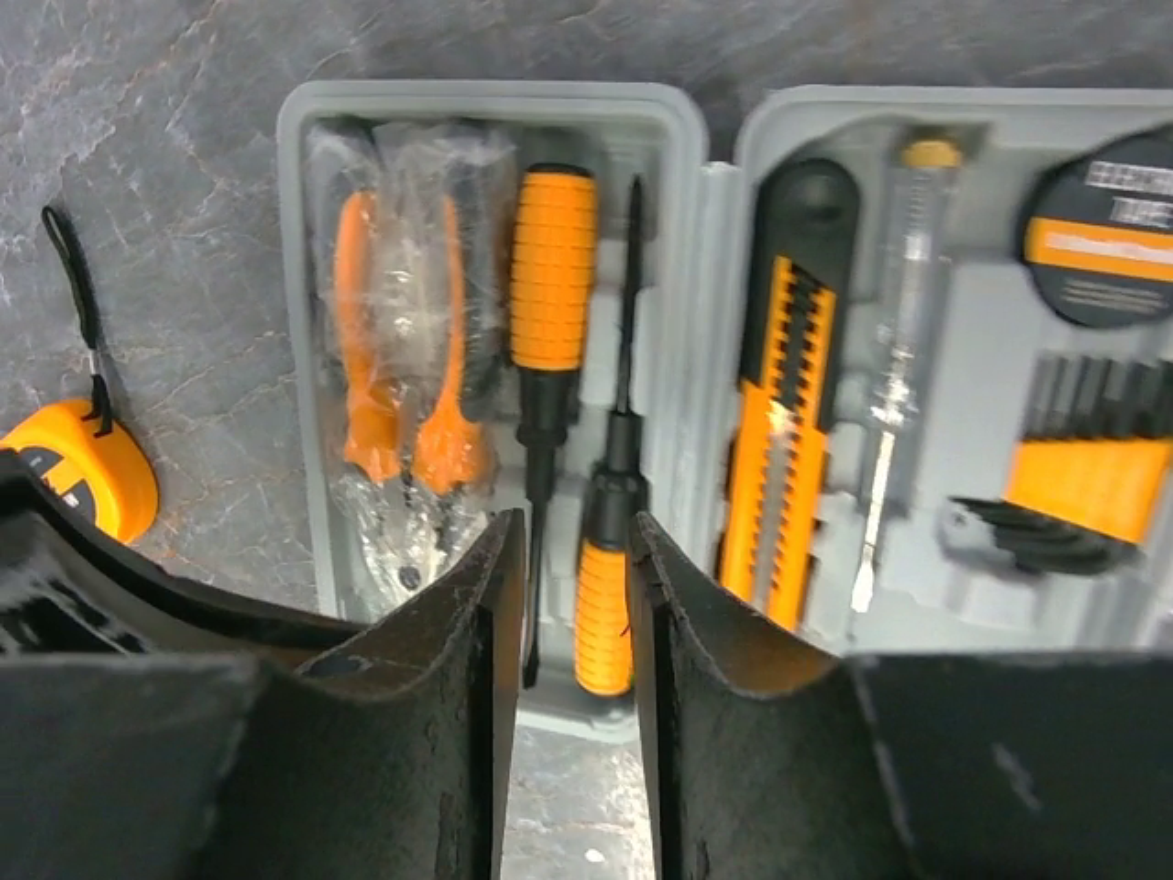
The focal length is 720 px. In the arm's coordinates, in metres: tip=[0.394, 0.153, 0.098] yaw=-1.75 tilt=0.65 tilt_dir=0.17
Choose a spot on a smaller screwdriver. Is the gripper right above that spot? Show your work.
Smaller screwdriver: at (600, 615)
Where the gripper would land: (631, 441)
Offset right in the picture ≈ -0.009 m
Offset up in the picture ≈ -0.058 m
Picture right, in the arm's axes = (cos(yaw), sin(yaw)) = (cos(-1.75), sin(-1.75)) = (-0.178, -0.984)
Picture up, in the arm's axes = (-sin(yaw), cos(yaw)) = (0.984, -0.178)
Move = offset right × picture right + offset up × picture up = -0.009 × (-0.178, -0.984) + (-0.058) × (0.984, -0.178) = (-0.055, 0.019) m
New position = tip + move = (0.394, 0.153) + (-0.055, 0.019) = (0.339, 0.172) m
Length of the move = √((-0.055)² + 0.019²) = 0.058 m
Lined up (within 0.02 m)? 0.058 ≥ 0.02, so no
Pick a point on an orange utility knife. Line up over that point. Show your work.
Orange utility knife: at (787, 422)
Where the gripper would land: (631, 441)
Offset right in the picture ≈ 0.043 m
Offset up in the picture ≈ 0.008 m
Picture right, in the arm's axes = (cos(yaw), sin(yaw)) = (cos(-1.75), sin(-1.75)) = (-0.178, -0.984)
Picture up, in the arm's axes = (-sin(yaw), cos(yaw)) = (0.984, -0.178)
Move = offset right × picture right + offset up × picture up = 0.043 × (-0.178, -0.984) + 0.008 × (0.984, -0.178) = (0.000, -0.044) m
New position = tip + move = (0.394, 0.153) + (0.000, -0.044) = (0.394, 0.109) m
Length of the move = √(0.000² + (-0.044)²) = 0.044 m
Lined up before the move (within 0.02 m)? 0.044 ≥ 0.02, so no
